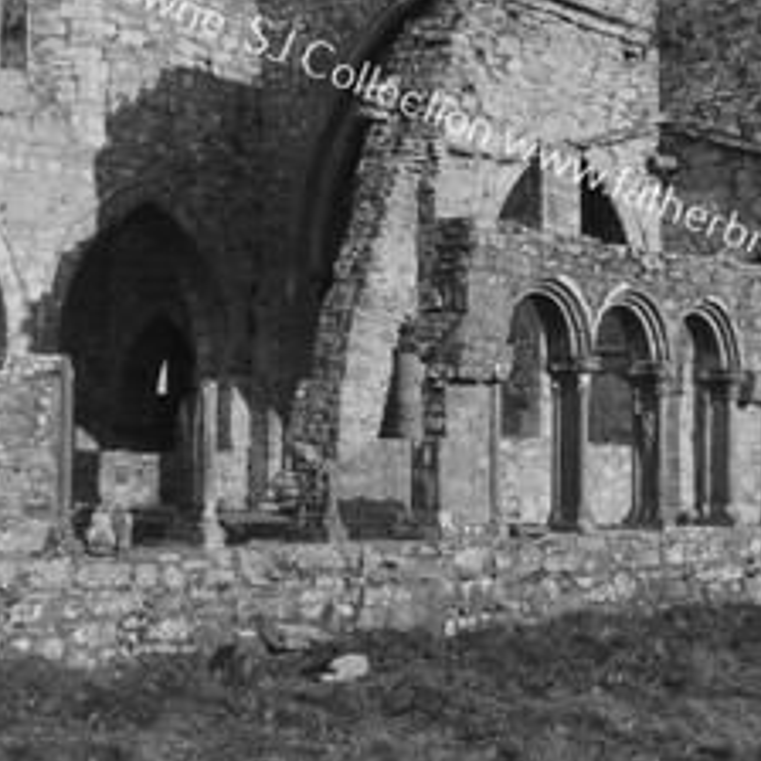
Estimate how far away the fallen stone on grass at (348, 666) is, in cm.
1030.9
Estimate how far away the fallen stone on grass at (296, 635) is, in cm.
1076.6
